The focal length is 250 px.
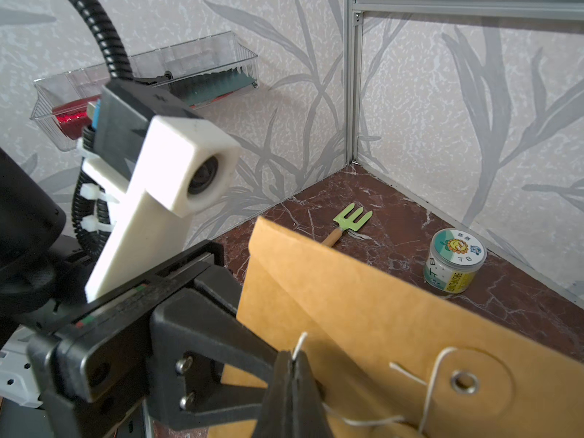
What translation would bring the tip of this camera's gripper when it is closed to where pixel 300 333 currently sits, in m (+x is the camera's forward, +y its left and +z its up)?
(0.008, -0.004, 0.006)

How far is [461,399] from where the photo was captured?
8.1 centimetres

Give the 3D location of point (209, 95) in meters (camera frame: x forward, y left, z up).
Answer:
(0.451, 0.152, 0.212)

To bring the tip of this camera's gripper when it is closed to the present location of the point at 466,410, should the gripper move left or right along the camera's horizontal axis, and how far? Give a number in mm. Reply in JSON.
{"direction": "right", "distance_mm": 58}

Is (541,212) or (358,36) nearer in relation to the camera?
(541,212)

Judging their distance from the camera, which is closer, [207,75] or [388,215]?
[207,75]

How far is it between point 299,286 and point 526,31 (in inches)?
20.88

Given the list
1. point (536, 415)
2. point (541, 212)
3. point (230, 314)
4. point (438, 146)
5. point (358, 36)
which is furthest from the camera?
point (358, 36)

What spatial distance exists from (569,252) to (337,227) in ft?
1.39

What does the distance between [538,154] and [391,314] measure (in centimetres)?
53.2

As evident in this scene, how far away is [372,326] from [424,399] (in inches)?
1.16

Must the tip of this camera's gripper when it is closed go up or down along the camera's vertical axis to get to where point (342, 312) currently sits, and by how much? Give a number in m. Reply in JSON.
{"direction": "up", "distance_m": 0.019}

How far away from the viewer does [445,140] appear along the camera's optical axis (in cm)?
55.3

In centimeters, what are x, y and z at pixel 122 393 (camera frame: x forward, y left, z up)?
(10.5, 7.4, -7.1)

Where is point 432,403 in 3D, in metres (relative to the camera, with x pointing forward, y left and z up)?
(0.086, -0.049, -0.060)

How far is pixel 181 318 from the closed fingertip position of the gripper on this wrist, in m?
0.05

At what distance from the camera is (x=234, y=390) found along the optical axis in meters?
0.12

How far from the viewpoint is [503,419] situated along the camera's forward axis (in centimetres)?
7.9

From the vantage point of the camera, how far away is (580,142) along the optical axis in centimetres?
37.7

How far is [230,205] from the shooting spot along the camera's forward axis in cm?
72.2

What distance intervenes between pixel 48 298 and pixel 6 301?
0.056ft

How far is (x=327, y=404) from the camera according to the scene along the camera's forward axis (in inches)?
4.25

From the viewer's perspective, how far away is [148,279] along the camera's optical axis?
0.12m

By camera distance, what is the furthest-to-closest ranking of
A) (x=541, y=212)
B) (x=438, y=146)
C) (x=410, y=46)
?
(x=438, y=146)
(x=410, y=46)
(x=541, y=212)

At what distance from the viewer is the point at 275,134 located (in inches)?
26.69

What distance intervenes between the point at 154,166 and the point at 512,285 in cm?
61.9

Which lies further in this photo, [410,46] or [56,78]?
[410,46]
